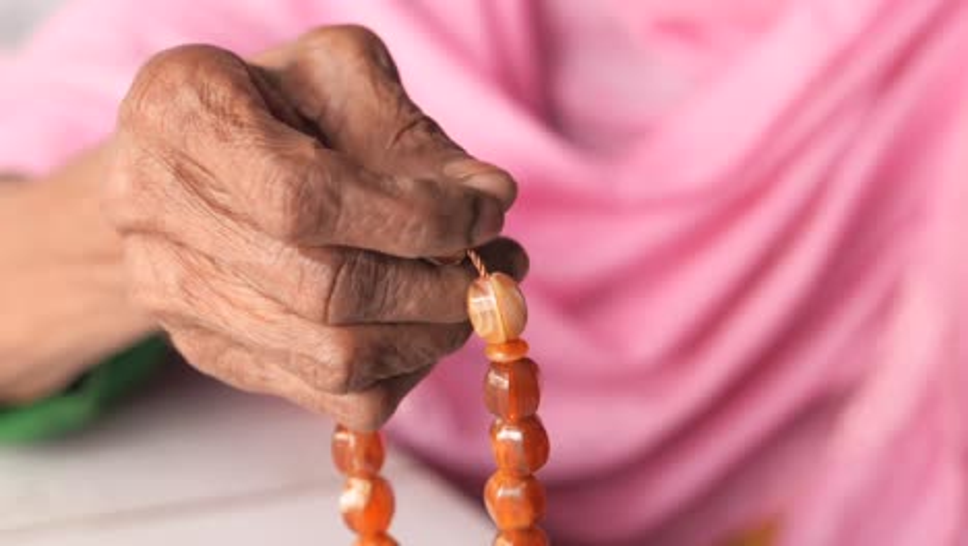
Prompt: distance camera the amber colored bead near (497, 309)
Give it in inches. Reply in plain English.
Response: 18.0 inches.

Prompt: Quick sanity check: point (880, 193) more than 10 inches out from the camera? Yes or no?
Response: yes

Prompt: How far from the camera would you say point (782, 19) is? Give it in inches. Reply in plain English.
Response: Looks like 24.8 inches.

